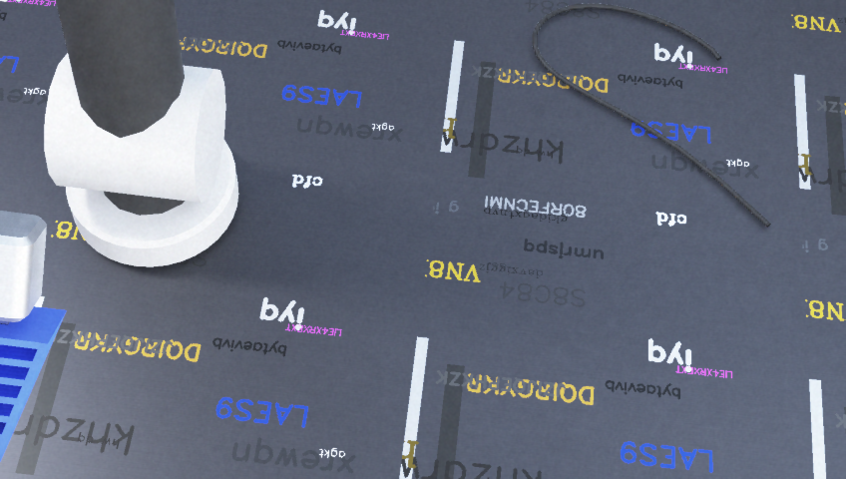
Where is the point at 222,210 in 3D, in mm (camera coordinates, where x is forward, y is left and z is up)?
(1066, 156, 23)

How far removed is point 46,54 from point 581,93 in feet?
1.521

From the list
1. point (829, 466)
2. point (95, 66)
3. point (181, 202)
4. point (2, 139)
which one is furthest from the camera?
point (2, 139)

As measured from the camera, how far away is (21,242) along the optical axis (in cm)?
55.6

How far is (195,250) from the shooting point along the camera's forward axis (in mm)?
1070

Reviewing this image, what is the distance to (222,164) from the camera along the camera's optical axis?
1.085m

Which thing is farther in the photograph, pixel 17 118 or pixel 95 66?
pixel 17 118

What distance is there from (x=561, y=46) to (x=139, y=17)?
1.431 feet

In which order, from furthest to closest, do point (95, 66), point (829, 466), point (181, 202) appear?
point (181, 202) > point (829, 466) > point (95, 66)

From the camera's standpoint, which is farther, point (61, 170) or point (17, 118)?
point (17, 118)

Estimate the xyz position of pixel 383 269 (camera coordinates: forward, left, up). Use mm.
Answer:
(1077, 31, -24)

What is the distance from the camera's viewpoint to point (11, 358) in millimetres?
570

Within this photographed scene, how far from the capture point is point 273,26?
47.60 inches

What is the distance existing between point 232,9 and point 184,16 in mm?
44

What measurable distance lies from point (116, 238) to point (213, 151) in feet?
0.329

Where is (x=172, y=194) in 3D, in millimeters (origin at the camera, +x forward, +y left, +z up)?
(1009, 185, 33)

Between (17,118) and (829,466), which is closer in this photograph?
(829,466)

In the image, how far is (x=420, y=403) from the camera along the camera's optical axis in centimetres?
101.5

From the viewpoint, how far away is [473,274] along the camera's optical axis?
107.7cm

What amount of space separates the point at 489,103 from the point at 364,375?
27.9cm

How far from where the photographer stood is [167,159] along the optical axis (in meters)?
0.980

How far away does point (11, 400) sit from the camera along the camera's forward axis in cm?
57.8

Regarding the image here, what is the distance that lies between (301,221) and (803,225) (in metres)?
0.406
